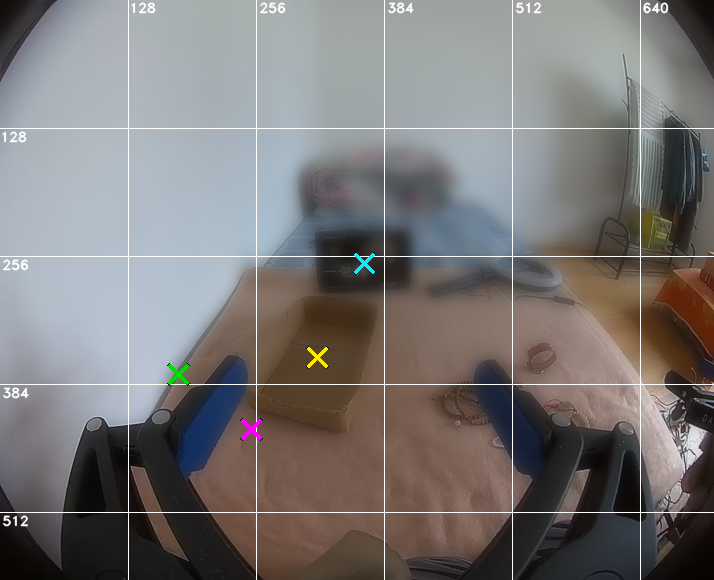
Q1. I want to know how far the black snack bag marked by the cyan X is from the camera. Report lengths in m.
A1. 0.662m.

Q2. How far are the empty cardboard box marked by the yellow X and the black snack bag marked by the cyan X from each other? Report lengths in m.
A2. 0.270m.

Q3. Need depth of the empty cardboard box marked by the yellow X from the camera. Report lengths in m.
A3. 0.480m.

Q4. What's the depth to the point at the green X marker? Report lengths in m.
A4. 0.448m.

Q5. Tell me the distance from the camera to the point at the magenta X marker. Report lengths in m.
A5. 0.348m.

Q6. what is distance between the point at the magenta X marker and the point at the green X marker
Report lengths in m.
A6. 0.230m.

